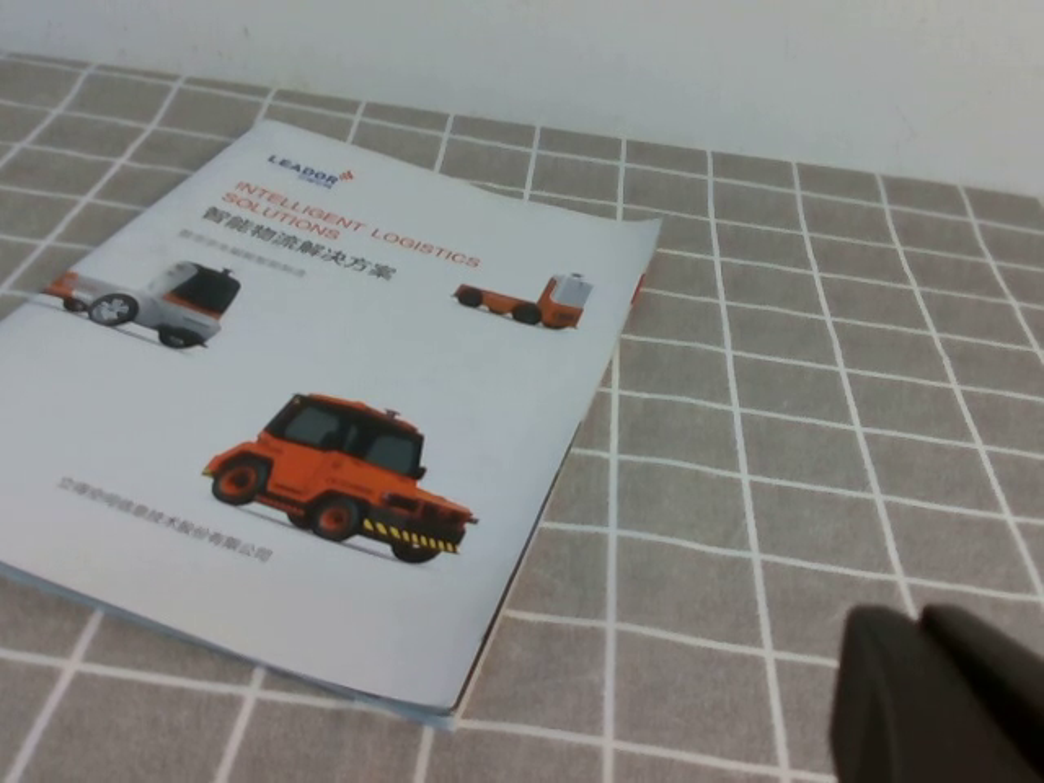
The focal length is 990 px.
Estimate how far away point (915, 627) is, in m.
0.11
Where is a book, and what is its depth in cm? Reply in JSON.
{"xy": [312, 384], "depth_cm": 36.9}
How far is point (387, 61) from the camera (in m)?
0.55
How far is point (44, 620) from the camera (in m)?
0.28
